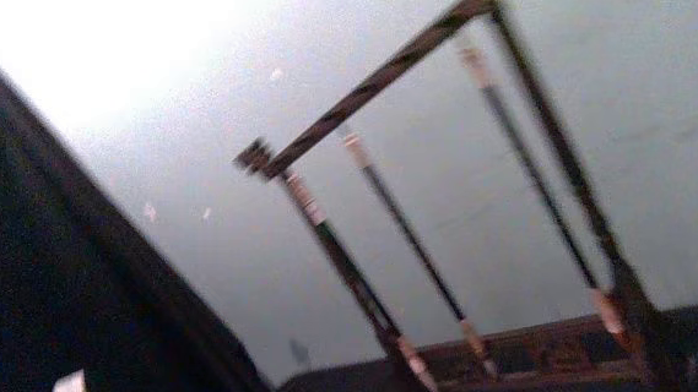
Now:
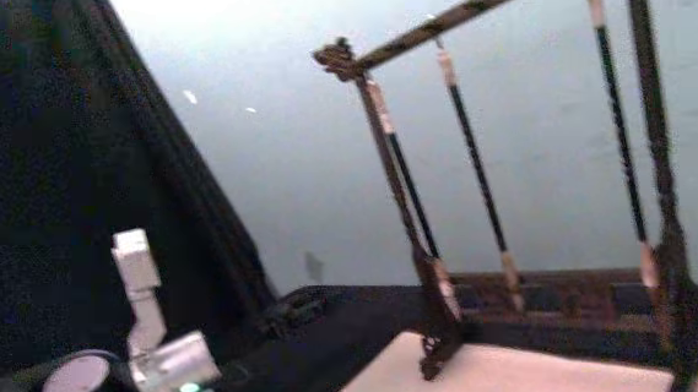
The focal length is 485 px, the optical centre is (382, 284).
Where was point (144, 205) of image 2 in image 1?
[123, 323]
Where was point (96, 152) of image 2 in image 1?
[64, 283]
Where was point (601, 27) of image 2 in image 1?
[488, 88]
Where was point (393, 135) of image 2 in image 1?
[323, 223]
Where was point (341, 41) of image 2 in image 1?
[259, 141]
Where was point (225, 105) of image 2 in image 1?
[182, 214]
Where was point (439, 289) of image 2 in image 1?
[410, 367]
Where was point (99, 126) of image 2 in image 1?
[65, 257]
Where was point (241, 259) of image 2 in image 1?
[227, 358]
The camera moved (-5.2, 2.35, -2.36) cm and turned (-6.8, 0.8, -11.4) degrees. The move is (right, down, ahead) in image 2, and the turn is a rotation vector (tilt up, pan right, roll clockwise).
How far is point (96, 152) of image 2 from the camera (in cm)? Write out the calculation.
Match in image 1: (64, 283)
Lens distortion: small
With the camera's turn undone = (64, 283) rotated by (6.8, -0.8, 11.4) degrees = (62, 160)
Shift in x = 62 − 96 = -34 px
Pixels from centre = 62 − 382 = -320 px
Depth = (focal length × move right − pixels from centre × move ahead) ÷ shift = (485 × (-5.2) − (-320) × (-2.36)) ÷ (-34) = (-2522 − 755.2) ÷ (-34) = -3277.2 ÷ (-34) = 96.4 cm
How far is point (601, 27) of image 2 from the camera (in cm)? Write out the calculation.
Match in image 1: (488, 88)
Lens distortion: small
With the camera's turn undone = (488, 88) rotated by (6.8, -0.8, 11.4) degrees = (531, 45)
Shift in x = 531 − 601 = -70 px
Pixels from centre = 531 − 382 = 149 px
Depth = (focal length × move right − pixels from centre × move ahead) ÷ shift = (485 × (-5.2) − 149 × (-2.36)) ÷ (-70) = (-2522 − (-351.64)) ÷ (-70) = -2170.36 ÷ (-70) = 31.0 cm
